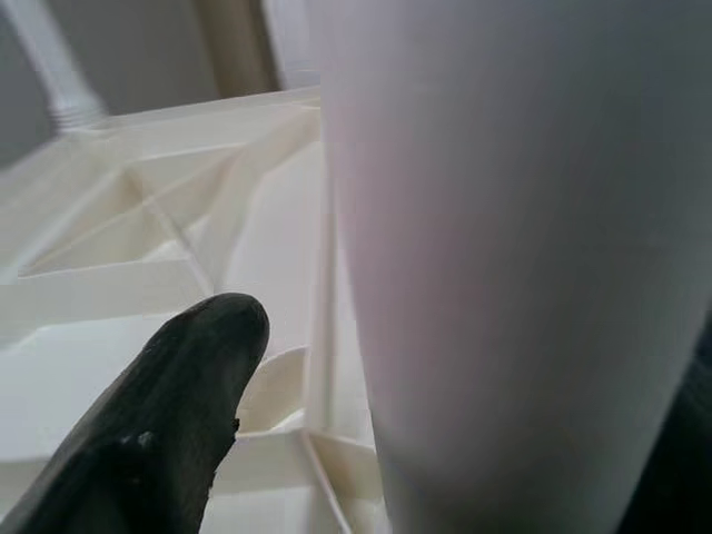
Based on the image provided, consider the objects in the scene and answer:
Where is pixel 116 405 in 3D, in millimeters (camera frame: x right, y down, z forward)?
(-32, 19, 61)

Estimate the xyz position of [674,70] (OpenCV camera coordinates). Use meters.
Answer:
(0.039, -0.023, 0.054)

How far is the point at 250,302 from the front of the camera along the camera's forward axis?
0.095 metres

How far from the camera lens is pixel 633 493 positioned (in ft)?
0.207

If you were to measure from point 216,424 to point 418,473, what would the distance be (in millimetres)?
33

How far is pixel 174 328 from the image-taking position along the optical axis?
7.6cm

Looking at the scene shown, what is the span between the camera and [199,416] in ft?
0.218

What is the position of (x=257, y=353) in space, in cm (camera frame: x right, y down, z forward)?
(-1.9, 1.8, 8.9)

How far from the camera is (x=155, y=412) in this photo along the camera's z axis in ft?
0.197

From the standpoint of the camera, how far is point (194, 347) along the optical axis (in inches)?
2.83

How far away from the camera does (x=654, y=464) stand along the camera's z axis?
0.200 ft

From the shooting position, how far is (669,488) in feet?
0.194

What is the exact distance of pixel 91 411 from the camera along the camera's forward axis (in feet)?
0.203

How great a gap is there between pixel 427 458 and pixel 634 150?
0.056 metres
